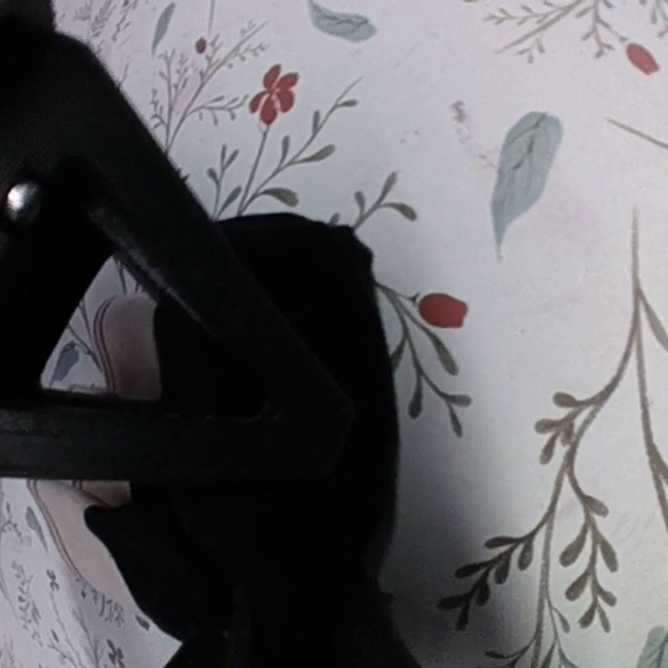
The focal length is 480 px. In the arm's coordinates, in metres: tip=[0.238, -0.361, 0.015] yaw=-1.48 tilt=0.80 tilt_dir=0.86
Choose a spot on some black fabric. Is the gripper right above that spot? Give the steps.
Black fabric: at (291, 543)
Going straight down, the gripper lands at: (325, 550)
Gap right in the image ~ 0.007 m, after correcting for the viewing angle (in raw pixels, the point is left of the landing spot)
Gap up in the image ~ 0.010 m
Image right, in the arm's axes = (cos(yaw), sin(yaw)) = (cos(-1.48), sin(-1.48)) = (0.091, -0.996)
Image up, in the arm's axes = (-sin(yaw), cos(yaw)) = (0.996, 0.091)
Move = gap right * image right + gap up * image up = 0.007 * (0.091, -0.996) + 0.010 * (0.996, 0.091) = (0.011, -0.006) m
Target = tip + move = (0.238, -0.361) + (0.011, -0.006) = (0.249, -0.367) m
Distance to move = sqrt(0.011**2 + (-0.006)**2) = 0.013 m
Lined up (within 0.02 m)? 0.013 < 0.02, so yes
